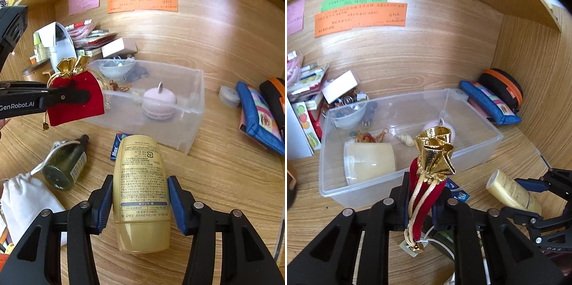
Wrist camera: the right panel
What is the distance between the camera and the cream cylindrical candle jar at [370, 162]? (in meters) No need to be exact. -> Approximately 0.15 m
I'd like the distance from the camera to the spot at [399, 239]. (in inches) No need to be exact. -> Approximately 6 in
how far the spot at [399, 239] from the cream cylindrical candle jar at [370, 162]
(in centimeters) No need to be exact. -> Approximately 11 cm
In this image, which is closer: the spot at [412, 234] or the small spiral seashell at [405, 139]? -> The spot at [412, 234]
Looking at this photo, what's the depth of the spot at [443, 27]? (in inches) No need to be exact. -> Approximately 10 in
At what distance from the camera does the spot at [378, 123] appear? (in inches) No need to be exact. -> Approximately 10 in
